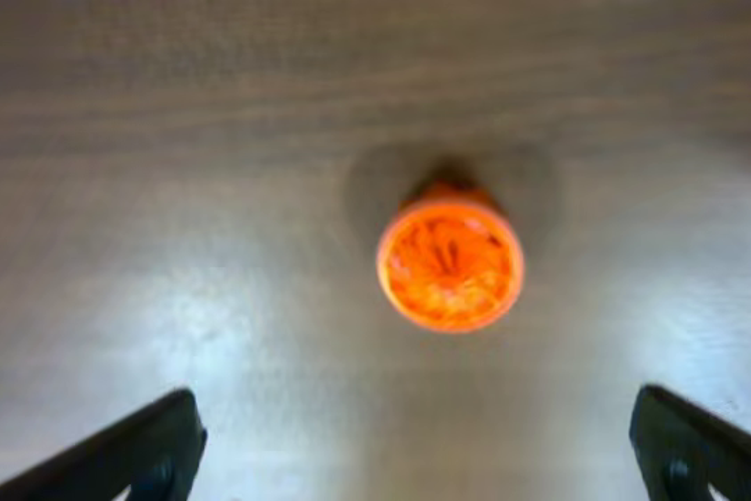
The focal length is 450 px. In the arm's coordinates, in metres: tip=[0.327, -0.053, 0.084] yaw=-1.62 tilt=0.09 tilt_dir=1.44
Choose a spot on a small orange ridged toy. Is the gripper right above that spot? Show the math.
Small orange ridged toy: pixel (449, 251)
Spot straight below the gripper: (437, 259)
Gap right in the image ≈ 0.005 m
Gap up in the image ≈ 0.003 m
Image right, in the arm's axes = (cos(yaw), sin(yaw)) = (cos(-1.62), sin(-1.62)) = (-0.049, -0.999)
Image up, in the arm's axes = (-sin(yaw), cos(yaw)) = (0.999, -0.049)
Move = gap right × image right + gap up × image up = 0.005 × (-0.049, -0.999) + 0.003 × (0.999, -0.049) = (0.003, -0.005) m
Target = tip + move = (0.327, -0.053) + (0.003, -0.005) = (0.330, -0.058) m
Distance to move = √(0.003² + (-0.005)²) = 0.006 m
Lined up (within 0.02 m)? 0.006 < 0.02, so yes
